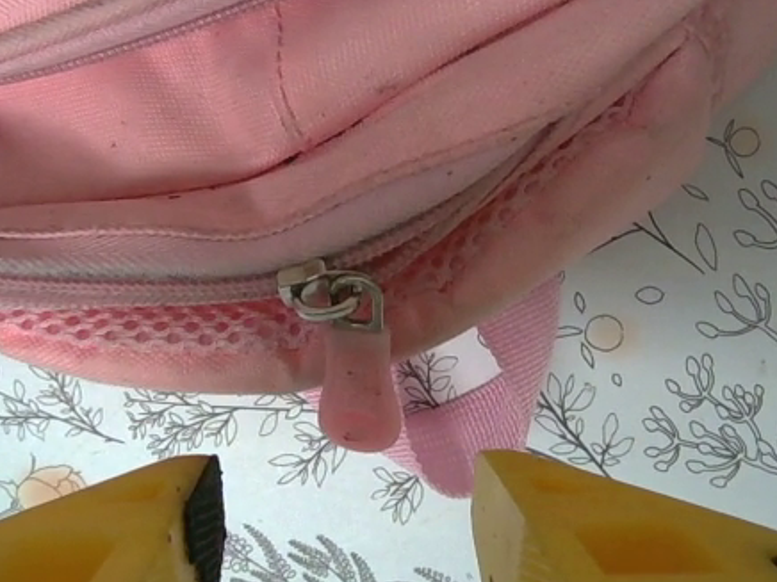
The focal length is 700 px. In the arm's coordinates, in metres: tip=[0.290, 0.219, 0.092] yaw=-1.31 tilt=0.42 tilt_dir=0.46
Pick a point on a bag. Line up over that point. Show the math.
Bag: at (191, 91)
Where the gripper would land: (369, 356)
Offset right in the picture ≈ -0.022 m
Offset up in the picture ≈ 0.053 m
Picture right, in the arm's axes = (cos(yaw), sin(yaw)) = (cos(-1.31), sin(-1.31)) = (0.258, -0.966)
Picture up, in the arm's axes = (-sin(yaw), cos(yaw)) = (0.966, 0.258)
Move = offset right * picture right + offset up * picture up = -0.022 * (0.258, -0.966) + 0.053 * (0.966, 0.258) = (0.046, 0.035) m
Target = tip + move = (0.290, 0.219) + (0.046, 0.035) = (0.336, 0.254) m
Length of the move = sqrt(0.046^2 + 0.035^2) = 0.058 m
Lined up before the move (within 0.02 m)? 0.058 >= 0.02, so no
